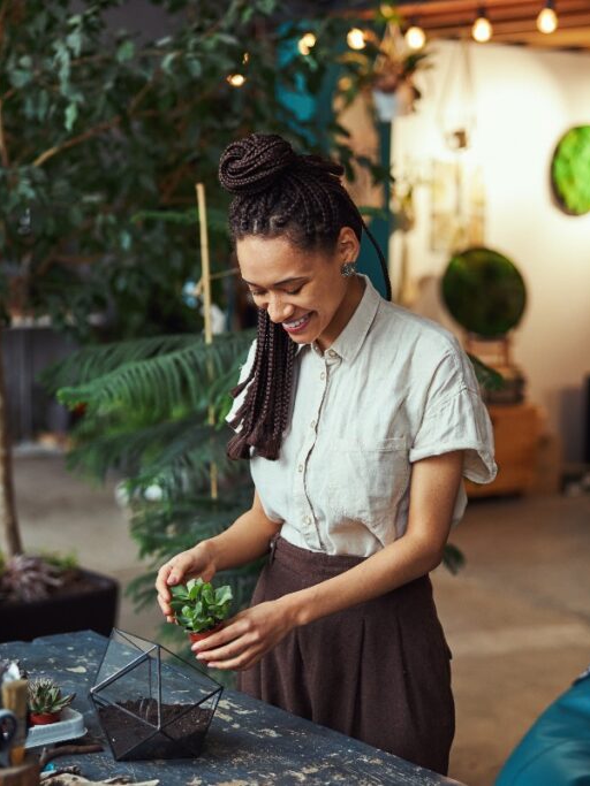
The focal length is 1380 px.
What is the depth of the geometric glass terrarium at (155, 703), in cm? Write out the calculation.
Opposite edges: (90, 687), (208, 731)
True span ≈ 17.9 cm
Apparent span = sqrt((208 - 90)^2 + (731 - 687)^2) = 126 px
Depth = focal length * true span / apparent span = 1380 * 17.9 / 126 = 196.0 cm
